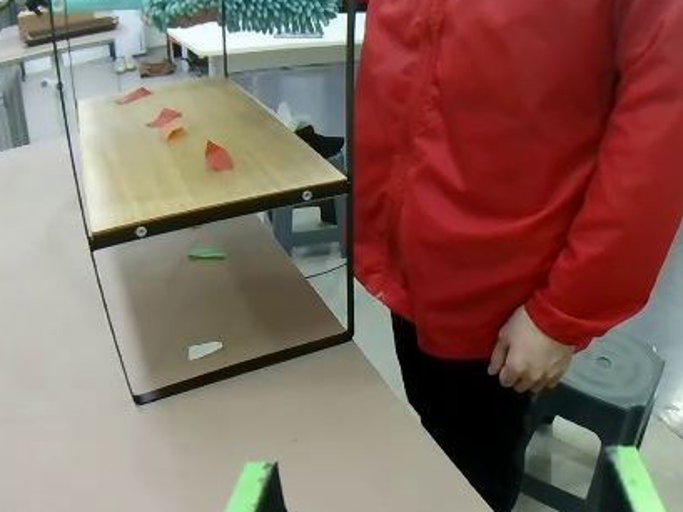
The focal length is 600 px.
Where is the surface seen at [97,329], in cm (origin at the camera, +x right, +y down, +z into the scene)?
(-24.9, 7.1, 57.6)

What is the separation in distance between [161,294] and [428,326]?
292mm

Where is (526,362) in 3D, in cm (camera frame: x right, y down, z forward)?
(17.5, 10.1, 54.6)

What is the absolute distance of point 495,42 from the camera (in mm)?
481

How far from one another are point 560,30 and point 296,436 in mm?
395

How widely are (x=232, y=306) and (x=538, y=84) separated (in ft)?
1.198

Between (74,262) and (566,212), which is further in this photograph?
(74,262)

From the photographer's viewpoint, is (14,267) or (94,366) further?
(14,267)

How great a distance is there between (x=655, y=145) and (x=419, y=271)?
275 millimetres

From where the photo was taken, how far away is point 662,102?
0.424 m

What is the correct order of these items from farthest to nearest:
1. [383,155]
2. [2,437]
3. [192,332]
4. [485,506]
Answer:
[383,155]
[192,332]
[2,437]
[485,506]

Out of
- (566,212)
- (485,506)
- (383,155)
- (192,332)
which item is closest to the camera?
(485,506)

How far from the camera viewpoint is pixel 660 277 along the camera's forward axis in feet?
7.610

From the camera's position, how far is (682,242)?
2595mm

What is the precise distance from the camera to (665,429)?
156.9 centimetres

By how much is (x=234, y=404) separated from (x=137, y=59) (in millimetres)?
6070

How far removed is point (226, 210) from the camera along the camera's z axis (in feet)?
1.463

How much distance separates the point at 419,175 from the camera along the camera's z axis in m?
0.582

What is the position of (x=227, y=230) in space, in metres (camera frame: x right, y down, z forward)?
(-0.144, -0.032, 0.753)

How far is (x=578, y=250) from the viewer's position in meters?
0.492

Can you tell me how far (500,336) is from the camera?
1.947 ft

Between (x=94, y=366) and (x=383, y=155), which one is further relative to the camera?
(x=383, y=155)

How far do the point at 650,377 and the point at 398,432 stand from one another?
36.83 inches
